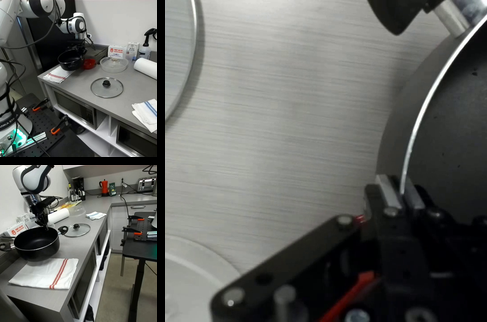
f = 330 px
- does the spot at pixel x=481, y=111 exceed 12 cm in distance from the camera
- yep
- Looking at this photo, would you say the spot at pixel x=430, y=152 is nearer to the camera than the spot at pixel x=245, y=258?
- yep
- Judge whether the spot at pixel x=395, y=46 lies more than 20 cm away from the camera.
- yep
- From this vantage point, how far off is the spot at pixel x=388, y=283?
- 8.5 cm.
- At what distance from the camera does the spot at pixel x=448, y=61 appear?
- About 13.9 cm.
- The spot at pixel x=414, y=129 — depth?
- Approximately 14.6 cm.
